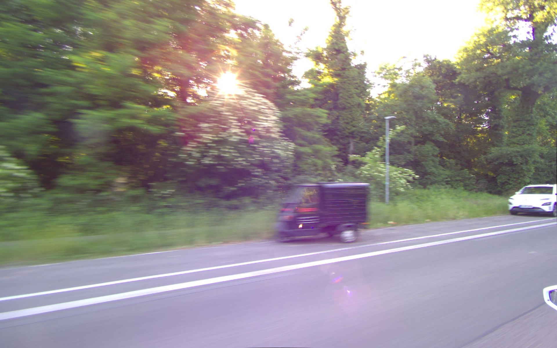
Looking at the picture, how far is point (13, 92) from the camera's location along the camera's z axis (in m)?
11.0

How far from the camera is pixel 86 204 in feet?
33.1

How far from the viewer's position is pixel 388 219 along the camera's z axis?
1121 cm

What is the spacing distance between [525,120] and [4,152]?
35343 millimetres

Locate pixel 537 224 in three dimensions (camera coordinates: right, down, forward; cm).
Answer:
(928, 170, 1033)

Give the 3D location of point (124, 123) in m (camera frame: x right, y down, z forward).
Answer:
(-4.97, -1.60, 9.11)

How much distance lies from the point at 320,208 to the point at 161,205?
21.9 feet

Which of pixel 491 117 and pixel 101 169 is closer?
pixel 101 169

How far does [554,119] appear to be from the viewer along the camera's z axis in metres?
33.2

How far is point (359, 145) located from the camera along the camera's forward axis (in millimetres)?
24679

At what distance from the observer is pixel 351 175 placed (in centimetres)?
2356

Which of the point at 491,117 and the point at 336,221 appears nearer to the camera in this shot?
the point at 336,221

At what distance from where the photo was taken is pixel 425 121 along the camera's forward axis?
25474 millimetres

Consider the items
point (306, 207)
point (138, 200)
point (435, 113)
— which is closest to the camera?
point (306, 207)

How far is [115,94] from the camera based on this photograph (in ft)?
32.6

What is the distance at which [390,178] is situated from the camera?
750 inches

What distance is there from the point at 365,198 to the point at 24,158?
1160cm

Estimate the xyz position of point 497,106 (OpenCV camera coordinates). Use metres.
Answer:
(23.28, -7.15, 30.59)

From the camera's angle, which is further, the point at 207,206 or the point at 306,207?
the point at 207,206

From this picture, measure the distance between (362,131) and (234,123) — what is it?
17.8m

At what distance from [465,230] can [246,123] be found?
822 centimetres

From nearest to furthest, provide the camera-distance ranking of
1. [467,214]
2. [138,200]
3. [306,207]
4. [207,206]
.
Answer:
[306,207]
[138,200]
[207,206]
[467,214]

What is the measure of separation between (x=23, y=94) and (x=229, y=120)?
9452 millimetres
